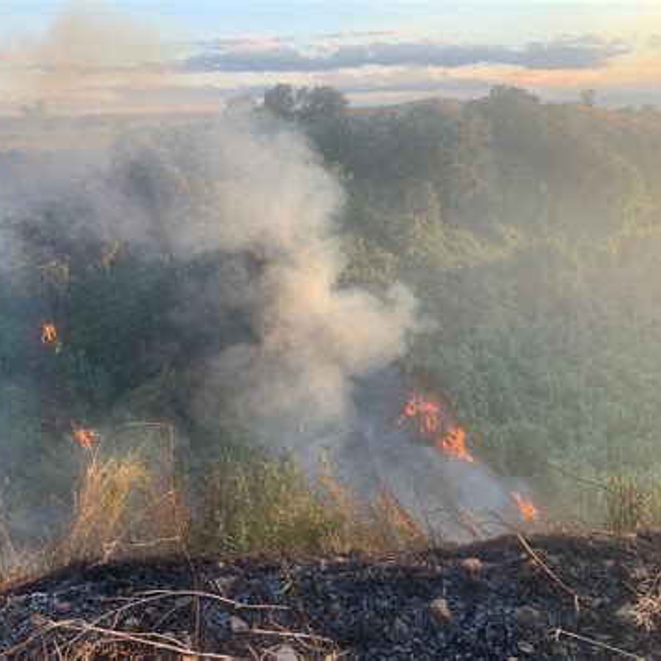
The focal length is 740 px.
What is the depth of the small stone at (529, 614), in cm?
231.2
